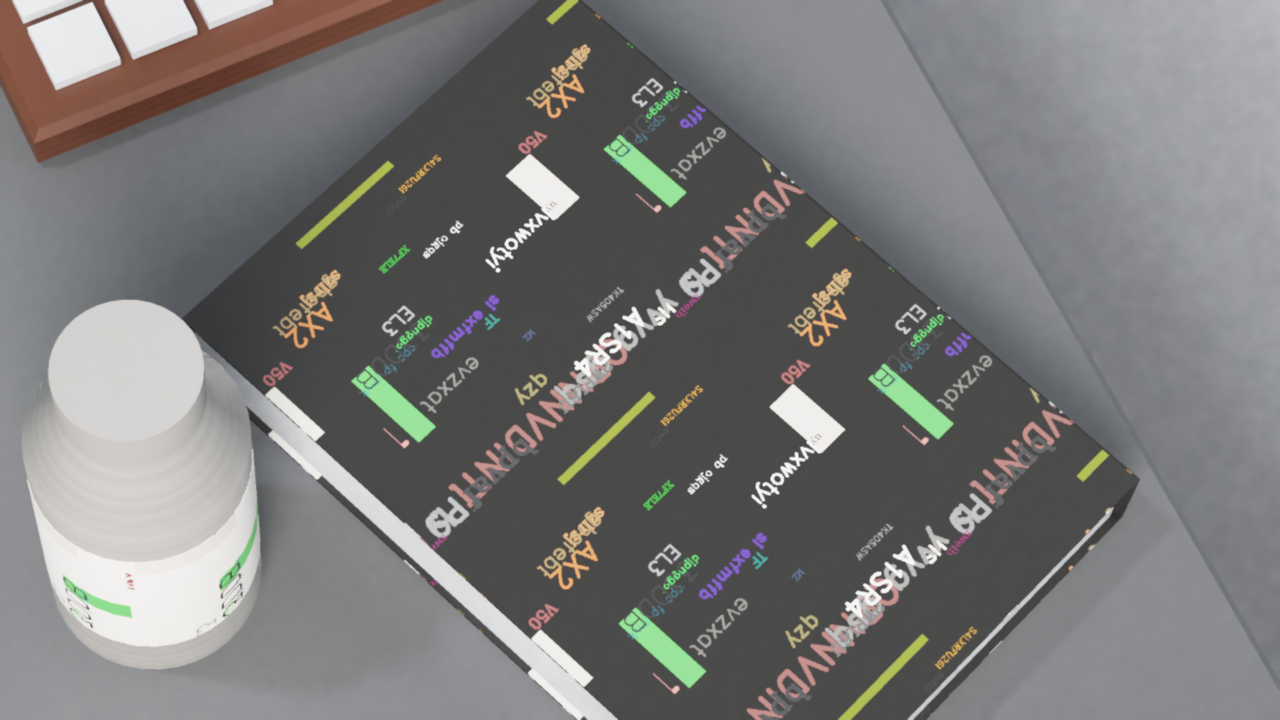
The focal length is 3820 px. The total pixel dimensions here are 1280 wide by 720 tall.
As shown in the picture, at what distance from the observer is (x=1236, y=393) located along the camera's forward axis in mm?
1483

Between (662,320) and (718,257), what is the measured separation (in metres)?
0.020

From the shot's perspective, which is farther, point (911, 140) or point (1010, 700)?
point (911, 140)

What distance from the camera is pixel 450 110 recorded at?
864 mm

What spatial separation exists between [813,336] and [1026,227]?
79.4cm

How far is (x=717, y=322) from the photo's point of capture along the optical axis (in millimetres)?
846

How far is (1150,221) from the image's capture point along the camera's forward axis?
1.495 m

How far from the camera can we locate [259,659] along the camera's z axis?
83.2 centimetres

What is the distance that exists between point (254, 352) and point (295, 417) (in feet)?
0.059

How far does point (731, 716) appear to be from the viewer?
0.809m

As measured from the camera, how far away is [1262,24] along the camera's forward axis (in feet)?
4.356

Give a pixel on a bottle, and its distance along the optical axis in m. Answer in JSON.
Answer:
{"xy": [143, 488], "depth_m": 0.752}

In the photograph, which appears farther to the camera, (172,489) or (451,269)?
(451,269)

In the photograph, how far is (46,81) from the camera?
2.858ft

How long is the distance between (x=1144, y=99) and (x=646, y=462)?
2.167ft

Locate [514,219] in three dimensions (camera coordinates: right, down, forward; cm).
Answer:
(-2.8, -3.1, 85.4)

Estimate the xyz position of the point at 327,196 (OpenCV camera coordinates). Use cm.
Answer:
(-7.0, -3.7, 85.3)
